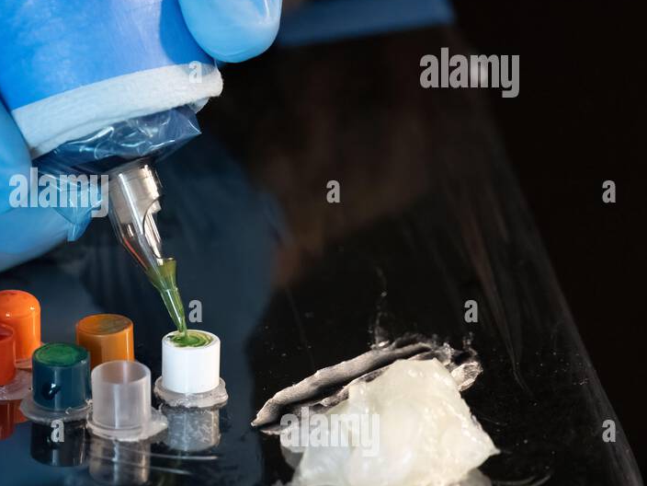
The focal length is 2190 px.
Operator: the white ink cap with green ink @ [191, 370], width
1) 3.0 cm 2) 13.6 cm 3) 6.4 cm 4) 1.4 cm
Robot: 4
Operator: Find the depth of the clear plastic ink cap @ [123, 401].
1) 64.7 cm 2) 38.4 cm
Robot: 2
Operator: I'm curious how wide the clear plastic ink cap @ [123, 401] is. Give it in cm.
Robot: 1.4 cm
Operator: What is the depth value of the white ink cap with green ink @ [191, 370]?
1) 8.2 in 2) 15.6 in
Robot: 2
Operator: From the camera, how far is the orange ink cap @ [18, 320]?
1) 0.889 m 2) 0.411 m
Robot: 2
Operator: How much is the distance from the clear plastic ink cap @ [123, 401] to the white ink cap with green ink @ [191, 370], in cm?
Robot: 1.7 cm
